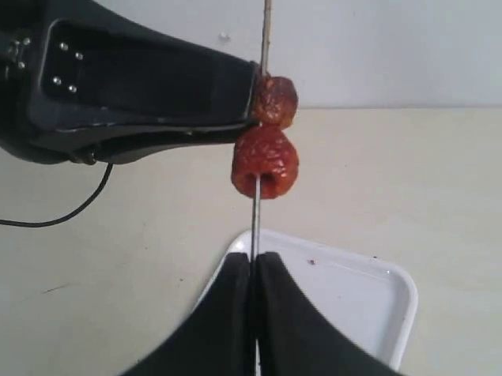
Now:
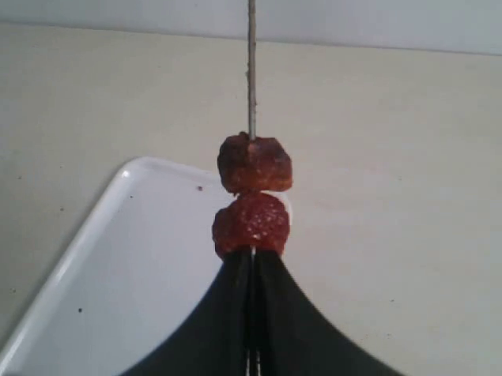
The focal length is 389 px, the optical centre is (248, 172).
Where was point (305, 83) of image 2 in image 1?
[420, 150]
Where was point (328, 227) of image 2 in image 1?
[464, 313]
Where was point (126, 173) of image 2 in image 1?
[240, 243]
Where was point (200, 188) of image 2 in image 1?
[312, 262]
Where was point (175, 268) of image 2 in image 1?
hidden
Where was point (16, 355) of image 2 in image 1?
out of view
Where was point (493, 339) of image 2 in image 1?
out of view
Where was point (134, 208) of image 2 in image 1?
hidden
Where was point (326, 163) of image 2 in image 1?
[454, 238]
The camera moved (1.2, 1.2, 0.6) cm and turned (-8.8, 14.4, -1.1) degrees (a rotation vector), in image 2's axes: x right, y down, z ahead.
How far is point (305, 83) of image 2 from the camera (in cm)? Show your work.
In image 1: (420, 150)
Lens distortion: small
Without the rotation = (420, 150) rotated by (8.8, -14.4, 1.1) degrees = (316, 95)
Shift in y = 95 - 83 = 12 px
Pixels from centre = 95 - 172 = -77 px
Depth = (focal length * move down - pixels from centre * move ahead) / shift = (389 * 1.2 - (-77) * 0.6) / 12 = (466.8 - (-46.2)) / 12 = 513 / 12 = 42.8 cm
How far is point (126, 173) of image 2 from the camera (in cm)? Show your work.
In image 1: (240, 243)
Lens distortion: small
Without the rotation = (240, 243) rotated by (8.8, -14.4, 1.1) degrees = (139, 183)
Shift in x = 139 - 126 = 13 px
Pixels from centre = 139 - 248 = -109 px
Depth = (focal length * move right - pixels from centre * move ahead) / shift = (389 * 1.2 - (-109) * 0.6) / 13 = (466.8 - (-65.4)) / 13 = 532.2 / 13 = 40.9 cm
